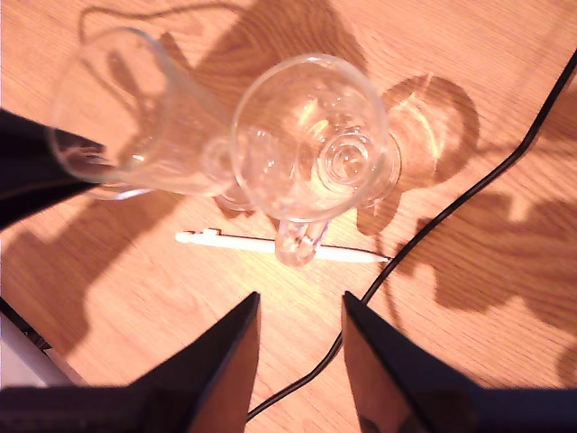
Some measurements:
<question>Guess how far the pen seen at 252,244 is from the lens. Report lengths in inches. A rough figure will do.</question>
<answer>11 in</answer>
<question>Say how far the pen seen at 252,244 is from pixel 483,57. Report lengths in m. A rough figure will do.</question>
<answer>0.18 m</answer>
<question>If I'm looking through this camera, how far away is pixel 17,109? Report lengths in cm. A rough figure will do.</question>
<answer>35 cm</answer>
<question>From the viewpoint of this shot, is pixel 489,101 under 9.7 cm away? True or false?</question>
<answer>false</answer>
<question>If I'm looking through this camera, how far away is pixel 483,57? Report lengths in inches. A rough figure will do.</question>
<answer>9 in</answer>
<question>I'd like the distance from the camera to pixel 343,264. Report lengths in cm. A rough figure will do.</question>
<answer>27 cm</answer>
